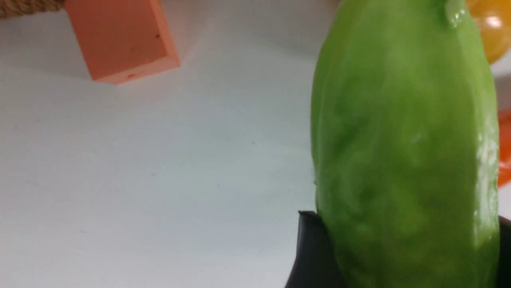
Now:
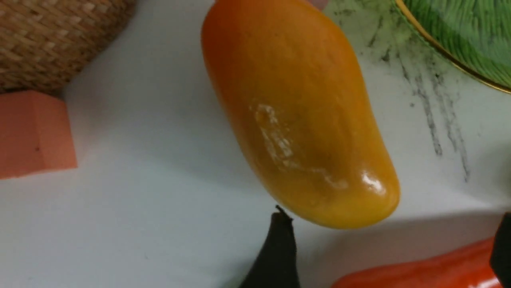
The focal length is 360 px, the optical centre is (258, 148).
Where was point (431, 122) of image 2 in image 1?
out of view
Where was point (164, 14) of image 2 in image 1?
out of view
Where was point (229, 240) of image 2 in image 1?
hidden
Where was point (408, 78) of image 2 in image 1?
out of view
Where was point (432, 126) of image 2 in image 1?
out of view
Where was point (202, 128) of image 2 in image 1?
[295, 22]
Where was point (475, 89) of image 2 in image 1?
out of view
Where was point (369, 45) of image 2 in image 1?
out of view
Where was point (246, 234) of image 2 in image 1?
hidden
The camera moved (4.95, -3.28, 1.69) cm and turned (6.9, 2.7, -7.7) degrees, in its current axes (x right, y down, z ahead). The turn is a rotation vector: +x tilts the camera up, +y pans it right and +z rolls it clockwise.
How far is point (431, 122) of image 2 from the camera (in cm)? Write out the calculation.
Match in image 1: out of view, so can't triangulate
Depth by eye ≈ 21.9 cm
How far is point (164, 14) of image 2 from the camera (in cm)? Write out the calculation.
Match in image 1: out of view, so can't triangulate
Depth by eye ≈ 19.5 cm
